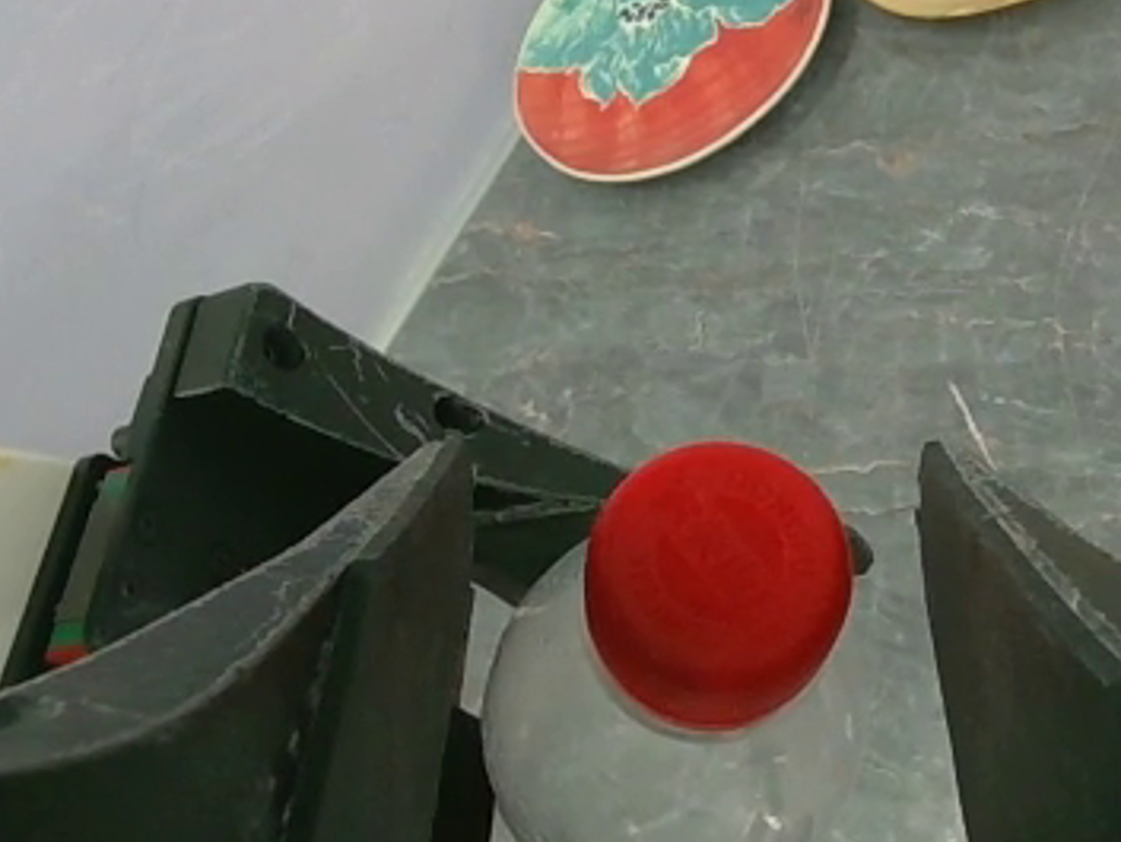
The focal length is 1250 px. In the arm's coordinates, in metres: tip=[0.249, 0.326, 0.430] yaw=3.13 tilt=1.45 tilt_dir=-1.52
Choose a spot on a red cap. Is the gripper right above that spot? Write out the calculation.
Red cap: pixel (722, 557)
Where the gripper would land: (695, 471)
Offset right in the picture: about 0.005 m
Offset up in the picture: about -0.014 m
Picture right, in the arm's axes = (cos(yaw), sin(yaw)) = (cos(3.13), sin(3.13)) = (-1.000, 0.012)
Picture up, in the arm's axes = (-sin(yaw), cos(yaw)) = (-0.012, -1.000)
Move = offset right * picture right + offset up * picture up = 0.005 * (-1.000, 0.012) + (-0.014) * (-0.012, -1.000) = (-0.005, 0.014) m
Goal = tip + move = (0.249, 0.326) + (-0.005, 0.014) = (0.244, 0.340) m
Distance to move = sqrt((-0.005)^2 + 0.014^2) = 0.015 m
Lined up (within 0.02 m)? 0.015 < 0.02, so yes
